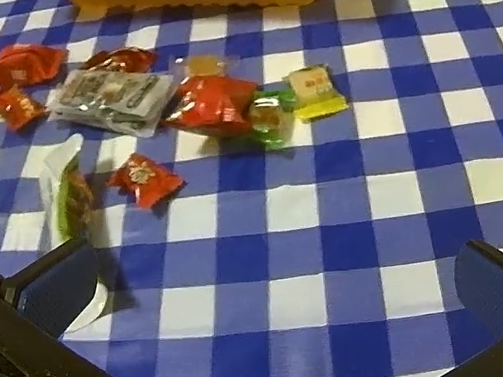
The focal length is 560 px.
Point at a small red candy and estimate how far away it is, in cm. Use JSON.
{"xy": [144, 180], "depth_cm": 30.7}
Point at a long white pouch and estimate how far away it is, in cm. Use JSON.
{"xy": [70, 190], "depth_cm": 29.9}
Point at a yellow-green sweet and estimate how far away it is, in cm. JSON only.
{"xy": [315, 95], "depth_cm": 33.8}
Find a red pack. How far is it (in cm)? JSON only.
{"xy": [211, 101], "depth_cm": 31.5}
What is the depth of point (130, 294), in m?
0.27
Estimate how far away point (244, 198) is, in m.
0.31
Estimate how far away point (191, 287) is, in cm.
27.2
